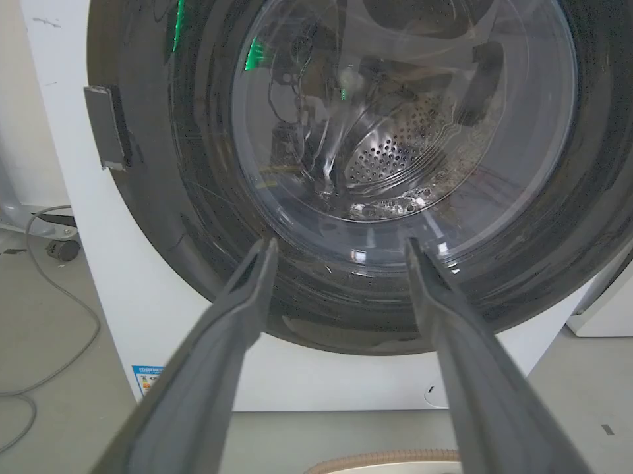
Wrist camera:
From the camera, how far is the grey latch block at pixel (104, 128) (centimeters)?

24.5

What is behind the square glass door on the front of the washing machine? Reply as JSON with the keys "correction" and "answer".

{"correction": "The door is round, not square.", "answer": "A metal drum with small holes in it"}

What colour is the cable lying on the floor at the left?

The cable is grey.

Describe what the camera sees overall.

A front-loading washing machine with a white body and a large, dark-rimmed round glass door fills most of the view, with the metal drum partly visible through the glass. Two grey gripper fingers reach in from the bottom of the photo. A cable lies on the grey floor to the left, and the rim of something with a tan edge shows at the bottom.

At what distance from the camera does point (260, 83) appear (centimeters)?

28.5

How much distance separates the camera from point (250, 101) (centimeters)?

29.1

